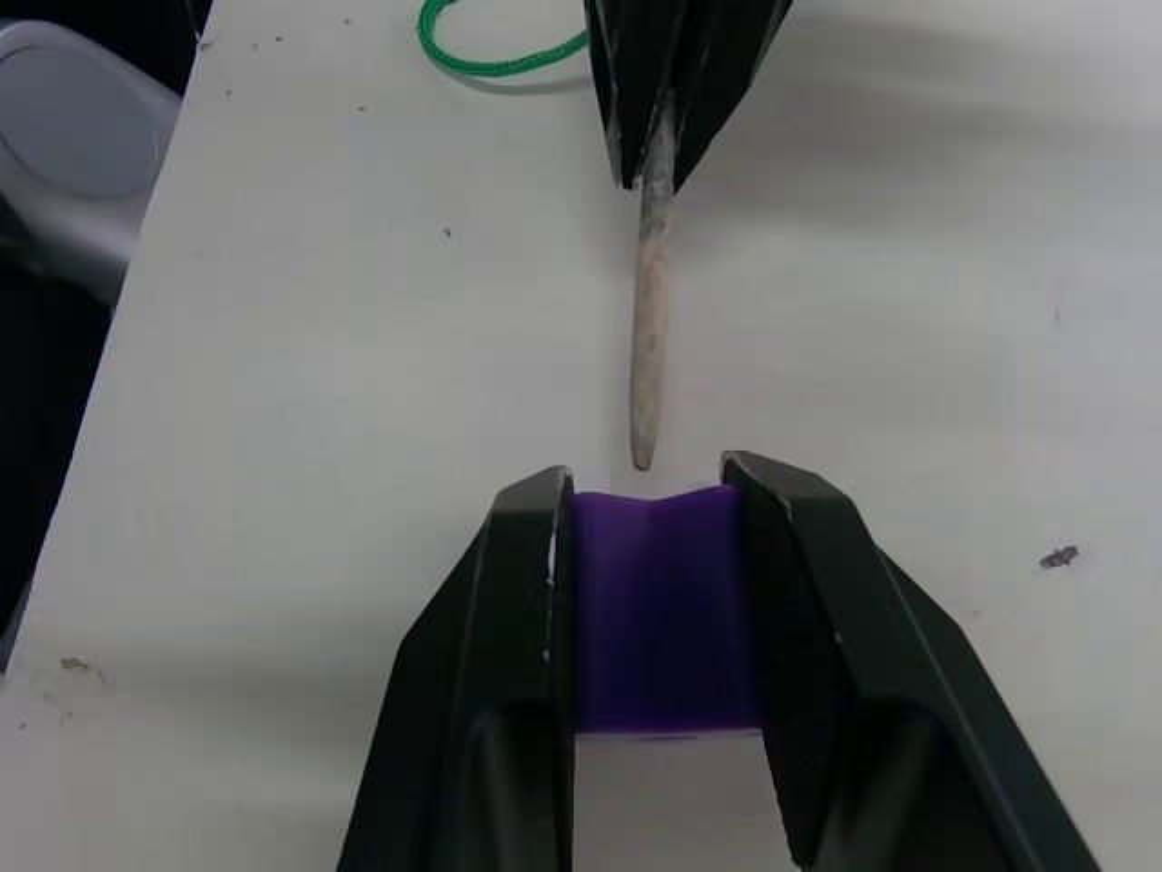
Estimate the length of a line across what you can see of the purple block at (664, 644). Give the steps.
Physical size ≈ 2.6 cm
Edges: (657, 500), (670, 736)
Size in the image = sqrt((670 - 657)^2 + (736 - 500)^2) = 236 px
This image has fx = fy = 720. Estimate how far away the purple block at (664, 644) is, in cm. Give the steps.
Distance = focal length * physical size / size in the image = 720 * 2.6 / 236 = 7.9 cm
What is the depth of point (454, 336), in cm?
12.3
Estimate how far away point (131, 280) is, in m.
0.122
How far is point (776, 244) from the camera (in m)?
0.131
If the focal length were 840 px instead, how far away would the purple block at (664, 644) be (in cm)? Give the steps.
Distance = focal length * physical size / size in the image = 840 * 2.6 / 236 = 9.3 cm
